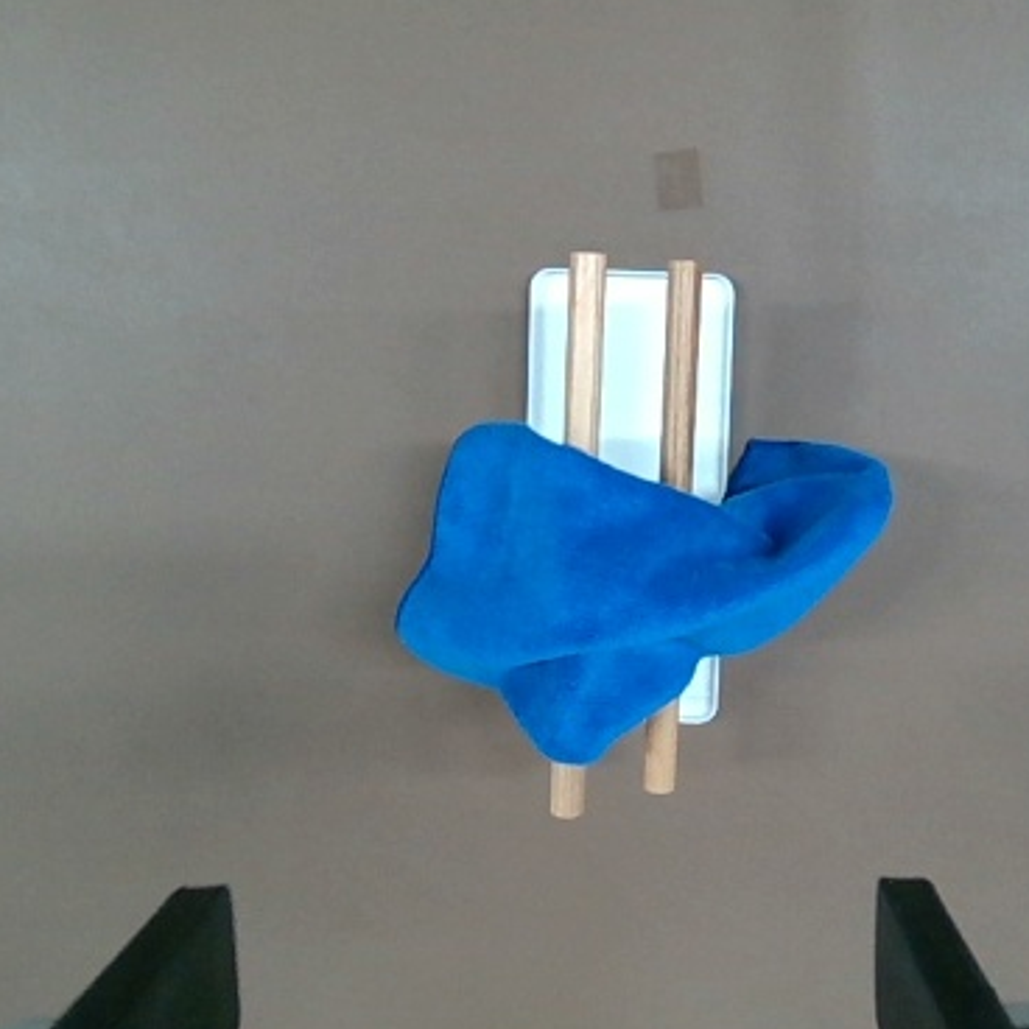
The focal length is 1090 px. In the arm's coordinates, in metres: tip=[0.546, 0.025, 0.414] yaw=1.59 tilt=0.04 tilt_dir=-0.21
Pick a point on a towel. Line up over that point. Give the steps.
Towel: at (574, 591)
Where the gripper would land: (610, 561)
Error right in the image ≈ -0.014 m
Error up in the image ≈ -0.011 m
Image right, in the arm's axes = (cos(yaw), sin(yaw)) = (cos(1.59), sin(1.59)) = (-0.019, 1.000)
Image up, in the arm's axes = (-sin(yaw), cos(yaw)) = (-1.000, -0.019)
Move = error right * image right + error up * image up = -0.014 * (-0.019, 1.000) + (-0.011) * (-1.000, -0.019) = (0.011, -0.014) m
Goal = tip + move = (0.546, 0.025) + (0.011, -0.014) = (0.557, 0.011) m
Length of the move = sqrt(0.011^2 + (-0.014)^2) = 0.018 m
Lined up before moving (within 0.02 m)? 0.018 < 0.02, so yes
